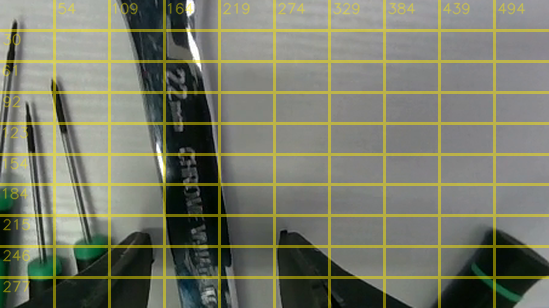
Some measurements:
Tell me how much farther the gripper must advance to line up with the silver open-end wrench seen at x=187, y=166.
0.9 cm.
